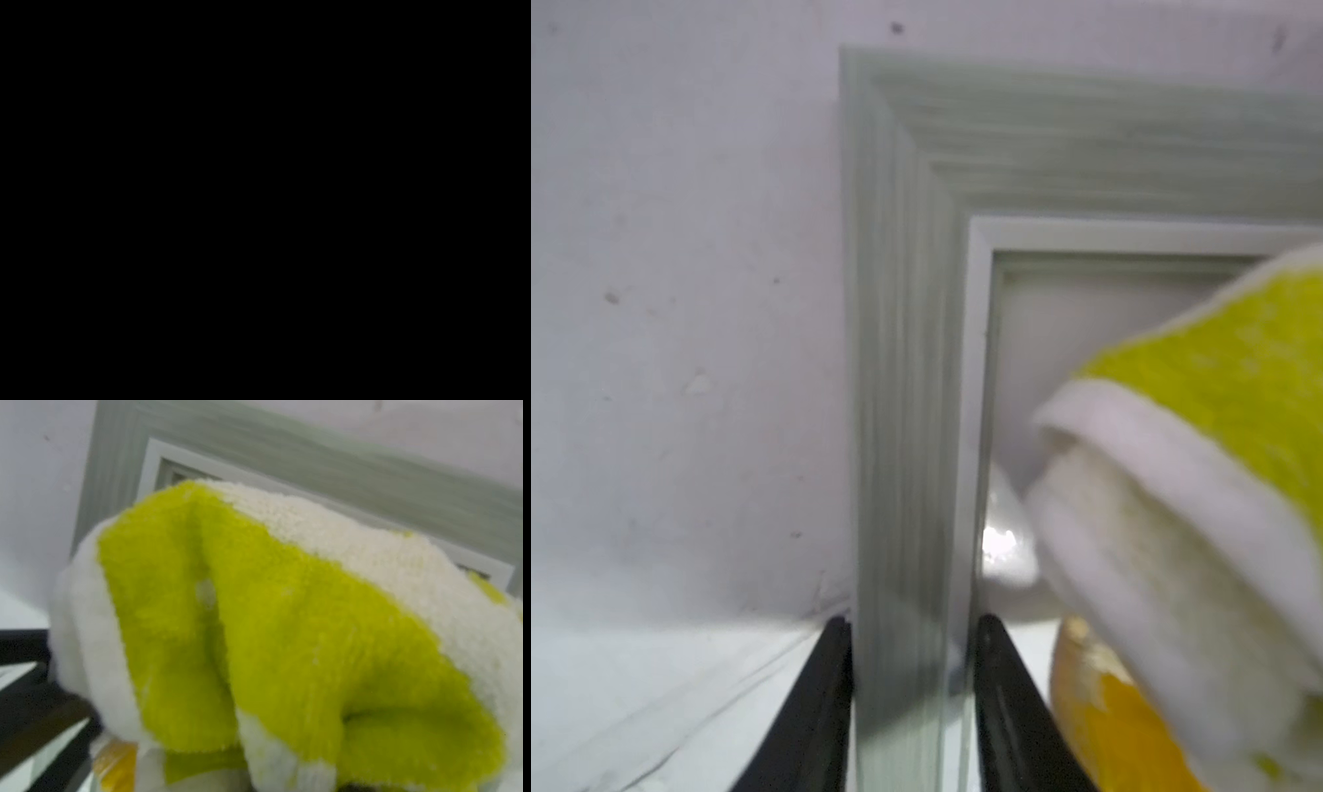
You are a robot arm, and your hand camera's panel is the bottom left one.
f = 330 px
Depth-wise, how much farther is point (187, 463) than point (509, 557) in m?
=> By about 0.025 m.
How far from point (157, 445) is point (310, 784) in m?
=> Estimated: 0.107 m.
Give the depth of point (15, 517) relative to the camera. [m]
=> 0.146 m from the camera.
